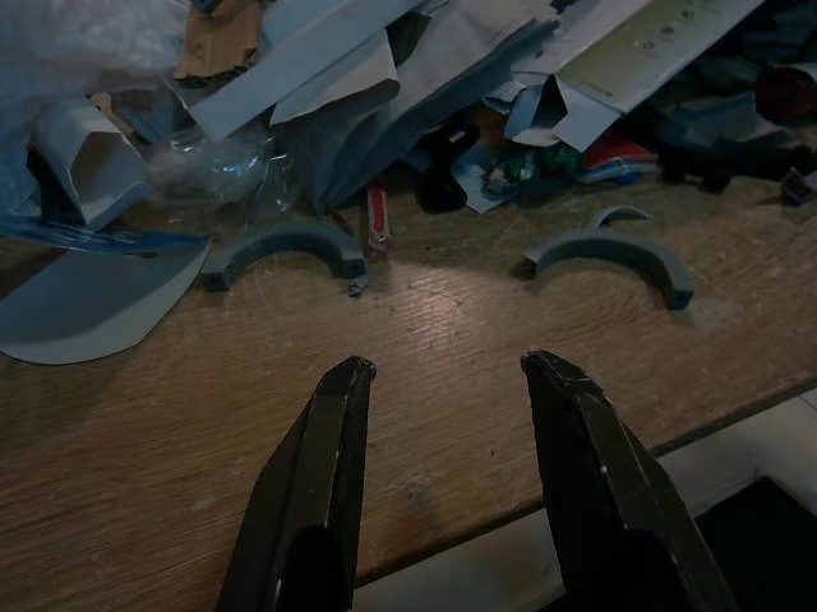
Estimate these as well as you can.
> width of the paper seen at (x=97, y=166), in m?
approx. 0.030 m
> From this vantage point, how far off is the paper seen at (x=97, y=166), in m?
approx. 0.209 m
